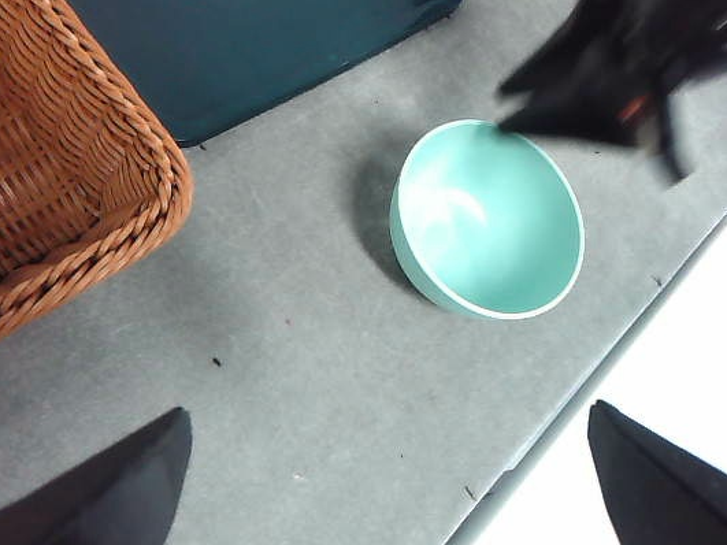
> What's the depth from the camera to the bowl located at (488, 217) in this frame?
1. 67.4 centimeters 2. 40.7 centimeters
2. 40.7 centimeters
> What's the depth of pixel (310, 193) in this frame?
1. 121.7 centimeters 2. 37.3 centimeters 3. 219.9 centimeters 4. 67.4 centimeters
2. 37.3 centimeters
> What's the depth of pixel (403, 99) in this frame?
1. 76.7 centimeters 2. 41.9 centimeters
2. 41.9 centimeters
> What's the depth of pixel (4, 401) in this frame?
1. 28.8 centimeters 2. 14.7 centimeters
1. 28.8 centimeters
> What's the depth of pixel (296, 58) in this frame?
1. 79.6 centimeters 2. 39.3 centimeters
2. 39.3 centimeters
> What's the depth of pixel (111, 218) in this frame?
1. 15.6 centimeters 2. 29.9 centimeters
2. 29.9 centimeters
